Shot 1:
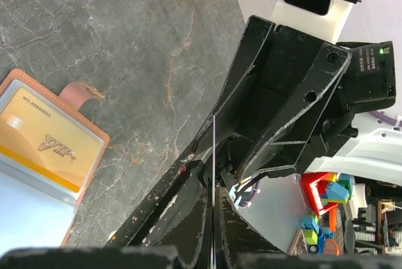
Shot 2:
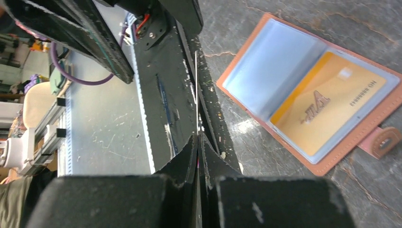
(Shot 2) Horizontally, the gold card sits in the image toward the right.
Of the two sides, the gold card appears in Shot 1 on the left.
